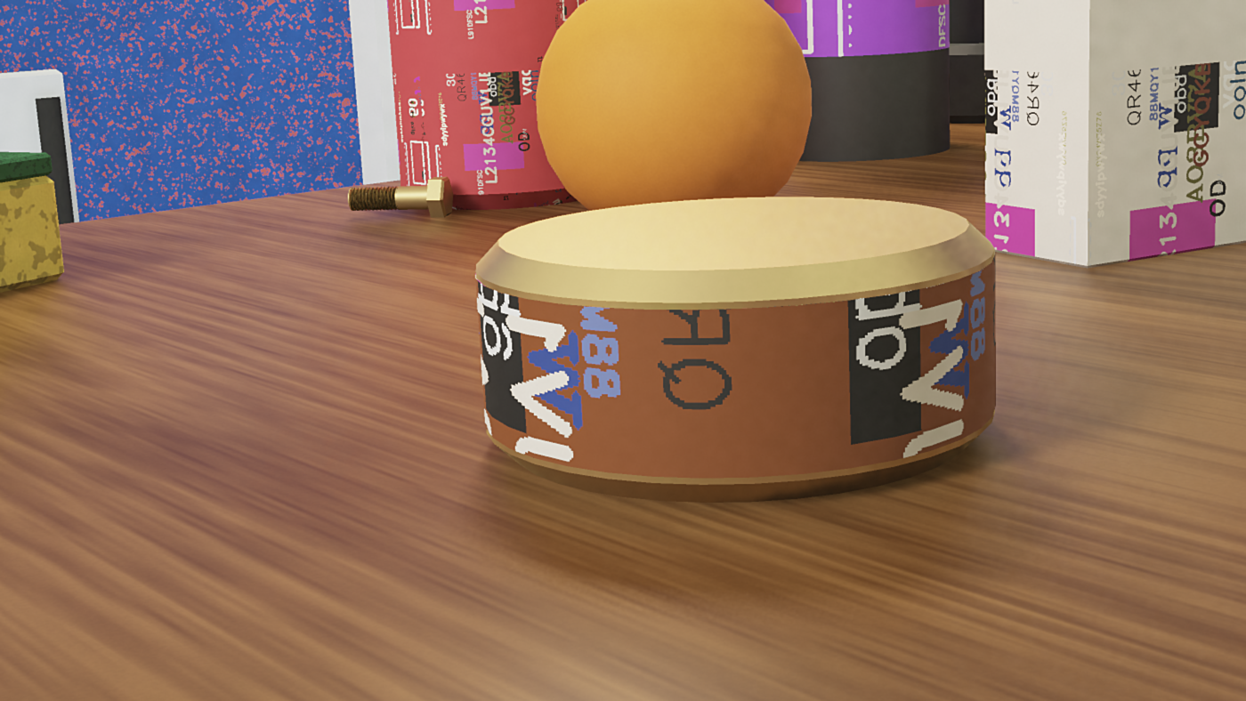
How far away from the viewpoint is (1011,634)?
20.7cm

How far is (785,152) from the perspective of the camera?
49.9cm

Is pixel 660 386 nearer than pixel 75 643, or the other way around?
pixel 75 643

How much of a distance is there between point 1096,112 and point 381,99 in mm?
1562

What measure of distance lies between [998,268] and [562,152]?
0.131 m

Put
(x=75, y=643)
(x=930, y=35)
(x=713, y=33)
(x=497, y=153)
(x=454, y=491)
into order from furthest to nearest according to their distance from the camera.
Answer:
(x=930, y=35)
(x=497, y=153)
(x=713, y=33)
(x=454, y=491)
(x=75, y=643)

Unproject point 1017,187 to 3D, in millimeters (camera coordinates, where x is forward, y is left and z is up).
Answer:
(452, -101, 42)

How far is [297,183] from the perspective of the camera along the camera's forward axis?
313.5cm

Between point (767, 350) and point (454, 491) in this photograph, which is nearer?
point (767, 350)

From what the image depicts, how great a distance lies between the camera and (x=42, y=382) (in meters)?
0.365

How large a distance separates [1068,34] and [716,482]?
21.7 cm

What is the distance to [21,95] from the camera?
1.976m

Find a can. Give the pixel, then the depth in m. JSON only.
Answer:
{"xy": [738, 346], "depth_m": 0.253}

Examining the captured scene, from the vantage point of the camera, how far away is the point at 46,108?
198.3cm

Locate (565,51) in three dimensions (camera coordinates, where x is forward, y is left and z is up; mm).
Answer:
(497, 16, 84)

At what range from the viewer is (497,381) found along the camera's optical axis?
0.918 ft

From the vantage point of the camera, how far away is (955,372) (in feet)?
0.879

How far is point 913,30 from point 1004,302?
297 mm
